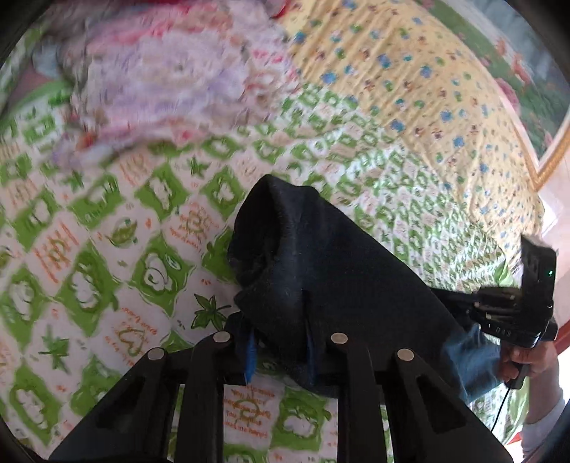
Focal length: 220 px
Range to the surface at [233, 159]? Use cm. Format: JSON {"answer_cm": 21.6}
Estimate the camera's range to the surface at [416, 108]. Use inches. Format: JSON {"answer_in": 15.3}
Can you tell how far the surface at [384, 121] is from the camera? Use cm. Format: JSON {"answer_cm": 44.4}
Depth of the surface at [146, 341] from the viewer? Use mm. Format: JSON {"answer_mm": 96}
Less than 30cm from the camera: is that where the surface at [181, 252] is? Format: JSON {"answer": true}
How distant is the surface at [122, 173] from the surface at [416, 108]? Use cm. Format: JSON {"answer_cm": 57.9}
